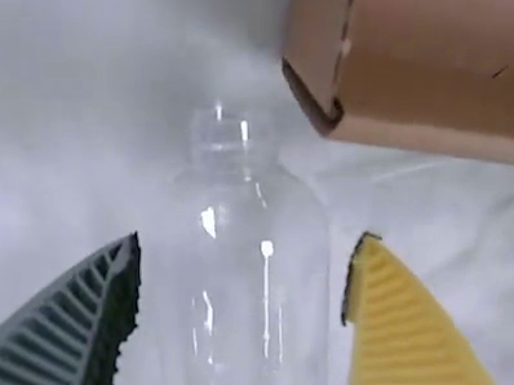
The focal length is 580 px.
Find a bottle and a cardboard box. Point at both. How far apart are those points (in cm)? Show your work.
Bottle: at (244, 282), depth ≈ 15.2 cm
Cardboard box: at (442, 34), depth ≈ 13.9 cm
Offset in the image plane ≈ 7.7 cm
Depth offset = 15.2 - 13.9 = 1.3 cm
Distance = √(offset in the image plane² + depth offset²) = √(7.7² + 1.3²) = 7.8 cm
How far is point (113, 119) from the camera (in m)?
0.148
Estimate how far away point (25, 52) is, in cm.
14.2
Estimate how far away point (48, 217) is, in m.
0.157
